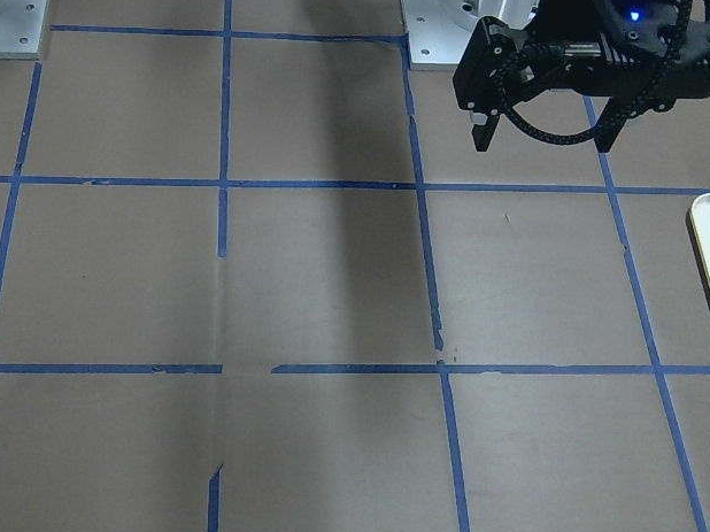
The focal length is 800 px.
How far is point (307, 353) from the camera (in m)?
0.866
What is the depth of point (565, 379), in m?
0.865
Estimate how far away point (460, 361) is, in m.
0.866
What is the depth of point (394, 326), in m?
0.884
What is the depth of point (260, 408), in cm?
83.1
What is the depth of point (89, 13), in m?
1.097
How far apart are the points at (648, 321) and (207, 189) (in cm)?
52.9
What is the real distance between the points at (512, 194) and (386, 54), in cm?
26.6
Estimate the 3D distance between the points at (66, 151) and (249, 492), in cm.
47.3
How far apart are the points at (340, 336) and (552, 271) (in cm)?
26.5
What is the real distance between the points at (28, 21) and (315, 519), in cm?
74.1
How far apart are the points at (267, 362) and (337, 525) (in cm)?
18.3
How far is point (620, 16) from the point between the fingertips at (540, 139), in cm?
17.7
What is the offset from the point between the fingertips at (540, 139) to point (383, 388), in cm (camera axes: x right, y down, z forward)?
-8.6, 22.9, 25.1
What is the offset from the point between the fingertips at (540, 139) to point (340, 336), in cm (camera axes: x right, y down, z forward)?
-13.0, 17.6, 27.6
